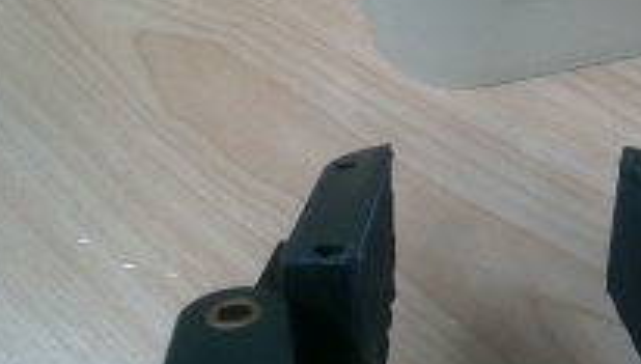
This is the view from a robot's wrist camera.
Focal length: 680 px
Q1. I'd like the distance from the camera to point (623, 287). (Unit: inches) Round it.
A1. ~4 in

Q2. I'd like the distance from the camera to point (98, 144). (Unit: inches) Round it.
A2. ~7 in

Q3. I'd like the distance from the camera to point (483, 10). (Unit: inches) Round it.
A3. ~5 in

Q4. I'd like the distance from the camera to point (309, 104). (Unit: inches) Round it.
A4. ~7 in

Q5. I'd like the distance from the camera to point (499, 231). (Unit: inches) Round it.
A5. ~5 in

Q6. I'd like the distance from the camera to point (371, 88). (Unit: inches) Round it.
A6. ~6 in

Q7. What depth does the camera see point (250, 284) at? (Unit: inches) Round it.
A7. ~6 in

Q8. Report the point-to-point distance between point (623, 287) and point (98, 144). (Unit: inches) Round it.
A8. ~5 in

